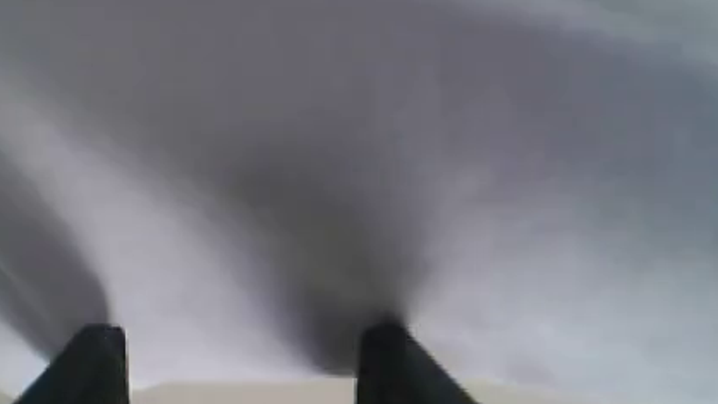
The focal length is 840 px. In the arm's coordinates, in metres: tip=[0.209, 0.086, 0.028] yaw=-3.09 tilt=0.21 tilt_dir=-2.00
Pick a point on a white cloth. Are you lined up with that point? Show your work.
White cloth: at (296, 83)
Spot straight below the gripper: (216, 300)
Offset right in the picture: about 0.013 m
Offset up in the picture: about 0.039 m
Picture right, in the arm's axes = (cos(yaw), sin(yaw)) = (cos(-3.09), sin(-3.09)) = (-0.999, -0.052)
Picture up, in the arm's axes = (-sin(yaw), cos(yaw)) = (0.052, -0.999)
Move = offset right * picture right + offset up * picture up = 0.013 * (-0.999, -0.052) + 0.039 * (0.052, -0.999) = (-0.011, -0.040) m
New position = tip + move = (0.209, 0.086) + (-0.011, -0.040) = (0.198, 0.046) m
Length of the move = sqrt((-0.011)^2 + (-0.040)^2) = 0.041 m
Lined up (within 0.02 m)? 0.041 >= 0.02, so no
